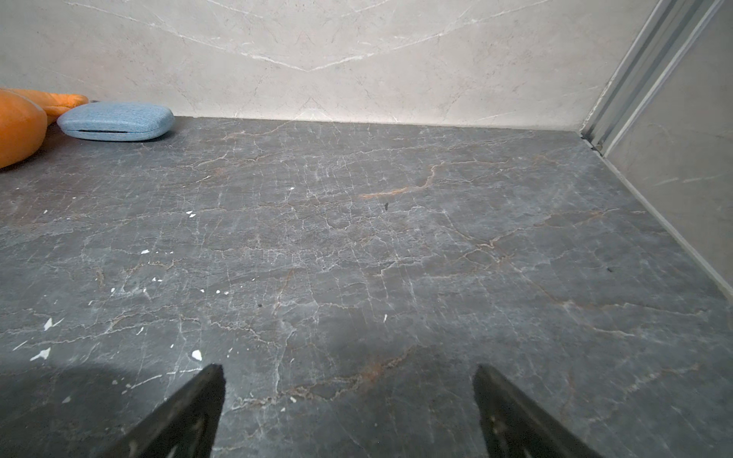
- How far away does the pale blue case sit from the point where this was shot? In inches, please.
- The pale blue case appears at a camera distance of 13.7in.
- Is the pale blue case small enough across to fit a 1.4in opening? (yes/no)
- no
